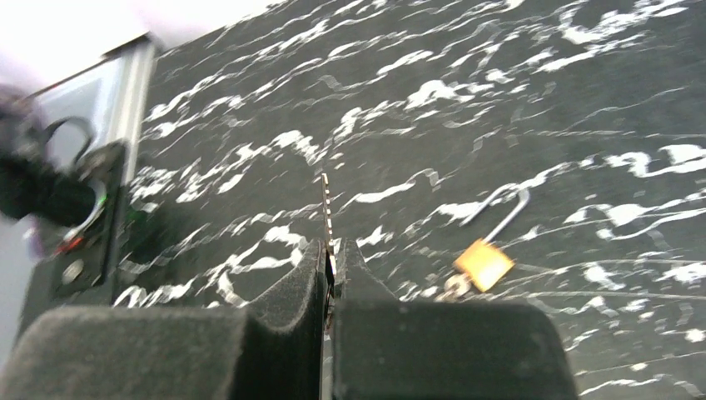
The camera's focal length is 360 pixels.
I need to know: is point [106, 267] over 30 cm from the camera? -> Yes.
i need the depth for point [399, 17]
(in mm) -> Approx. 403 mm.
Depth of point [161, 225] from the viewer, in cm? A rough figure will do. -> Approx. 38 cm.
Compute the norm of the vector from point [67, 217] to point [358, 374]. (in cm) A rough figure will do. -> Approx. 47 cm.
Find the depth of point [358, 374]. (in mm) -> Approx. 30 mm.
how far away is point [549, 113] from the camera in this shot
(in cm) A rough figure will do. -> Approx. 29 cm.
